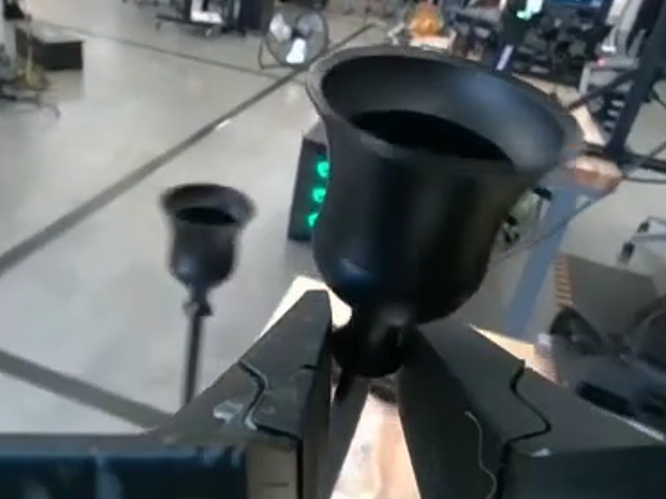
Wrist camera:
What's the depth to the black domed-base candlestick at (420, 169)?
0.07 m

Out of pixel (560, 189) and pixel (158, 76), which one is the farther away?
pixel (158, 76)

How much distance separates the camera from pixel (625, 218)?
3.25 m

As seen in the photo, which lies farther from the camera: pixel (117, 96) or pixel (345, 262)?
pixel (117, 96)

